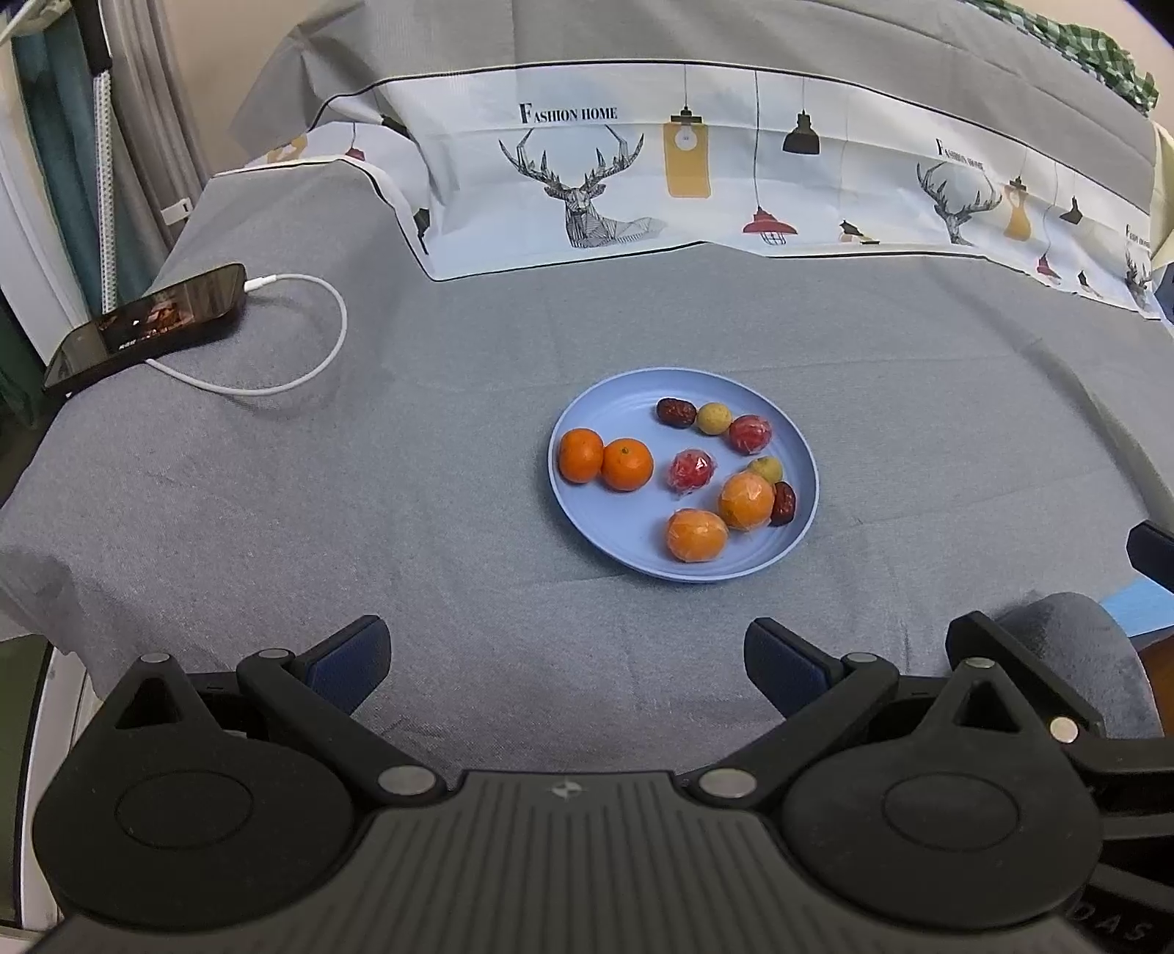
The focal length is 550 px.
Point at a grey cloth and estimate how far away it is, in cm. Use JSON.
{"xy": [456, 512], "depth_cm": 37.0}
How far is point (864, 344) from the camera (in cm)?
49.9
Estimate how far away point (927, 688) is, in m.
0.082
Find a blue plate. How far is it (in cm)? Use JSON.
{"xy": [588, 506], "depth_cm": 37.9}
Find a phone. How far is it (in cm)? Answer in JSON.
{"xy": [147, 321], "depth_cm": 26.2}
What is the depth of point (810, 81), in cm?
52.5
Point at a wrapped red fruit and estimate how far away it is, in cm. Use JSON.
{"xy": [691, 468], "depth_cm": 37.4}
